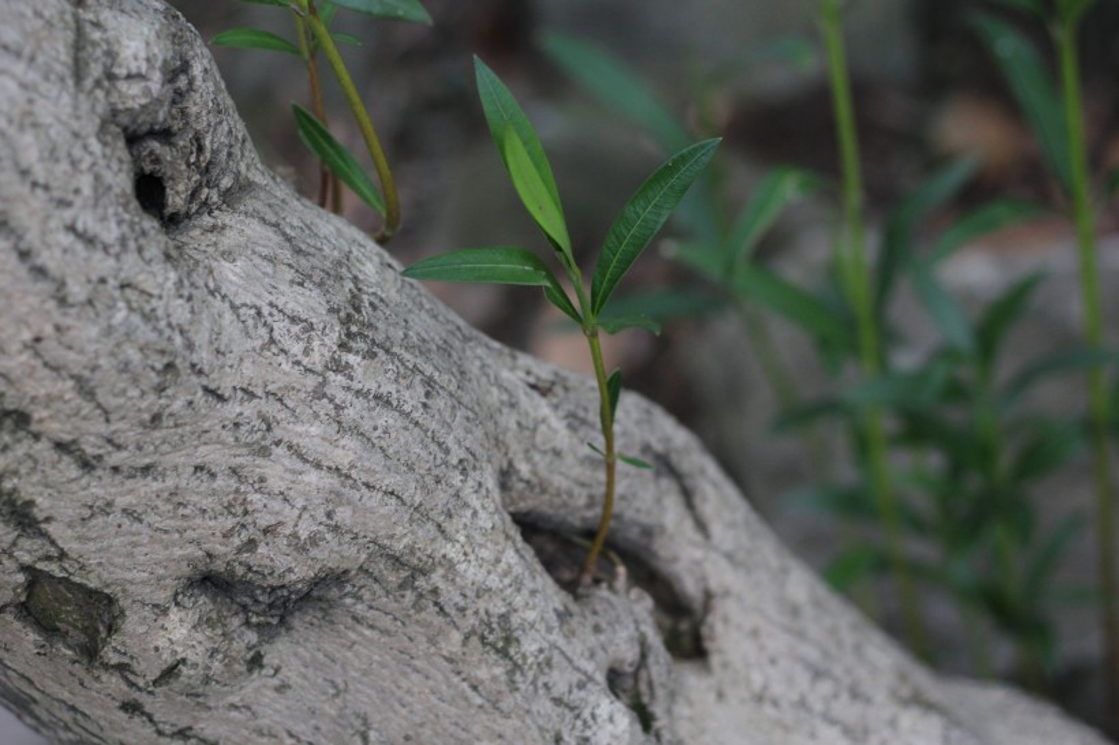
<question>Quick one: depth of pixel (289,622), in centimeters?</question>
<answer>Approximately 39.9 centimeters</answer>
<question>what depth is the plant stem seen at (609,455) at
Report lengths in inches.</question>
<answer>Approximately 16.5 inches</answer>
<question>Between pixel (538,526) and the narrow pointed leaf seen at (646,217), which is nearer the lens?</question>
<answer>The narrow pointed leaf seen at (646,217)</answer>
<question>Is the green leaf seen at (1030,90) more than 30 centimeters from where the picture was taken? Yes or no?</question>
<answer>Yes</answer>
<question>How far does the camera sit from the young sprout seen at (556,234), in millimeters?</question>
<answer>Approximately 385 millimeters</answer>
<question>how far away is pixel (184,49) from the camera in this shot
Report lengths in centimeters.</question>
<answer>Approximately 35.8 centimeters</answer>
